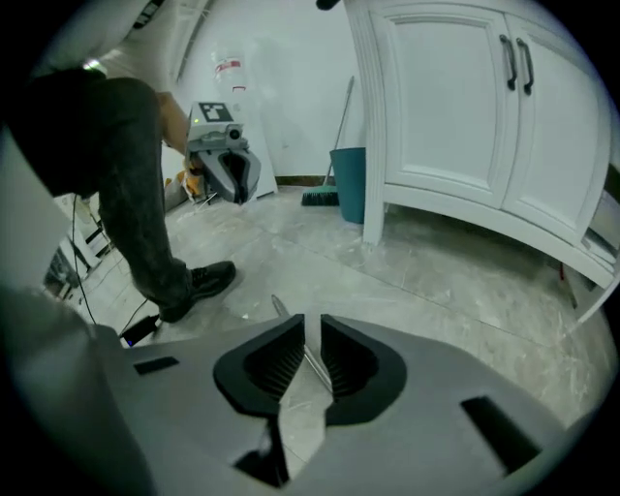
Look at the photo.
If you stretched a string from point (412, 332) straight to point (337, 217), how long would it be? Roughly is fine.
21 inches

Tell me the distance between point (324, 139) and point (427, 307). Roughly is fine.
41 inches

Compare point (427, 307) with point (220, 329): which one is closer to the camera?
point (427, 307)

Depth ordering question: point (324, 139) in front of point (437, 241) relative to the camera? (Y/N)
N

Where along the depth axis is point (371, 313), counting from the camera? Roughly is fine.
12 inches

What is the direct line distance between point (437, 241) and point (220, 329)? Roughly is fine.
29 inches

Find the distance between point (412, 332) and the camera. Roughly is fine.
10 inches

